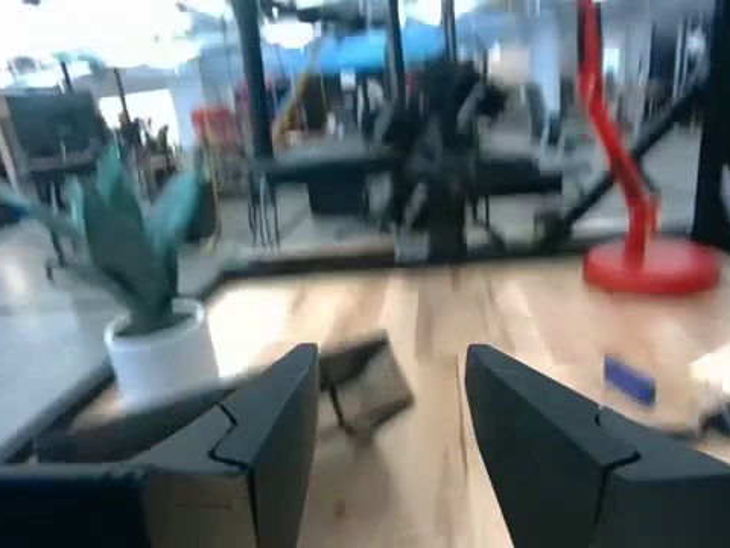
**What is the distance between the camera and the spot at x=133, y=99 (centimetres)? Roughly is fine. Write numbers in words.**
Three hundred eighteen centimetres.

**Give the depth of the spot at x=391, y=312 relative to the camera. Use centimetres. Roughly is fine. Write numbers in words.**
Forty-nine centimetres.

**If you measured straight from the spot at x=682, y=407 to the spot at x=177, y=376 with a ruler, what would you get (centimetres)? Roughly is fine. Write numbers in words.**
Thirty-nine centimetres.

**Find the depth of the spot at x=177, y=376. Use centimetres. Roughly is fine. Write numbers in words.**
Forty-three centimetres.

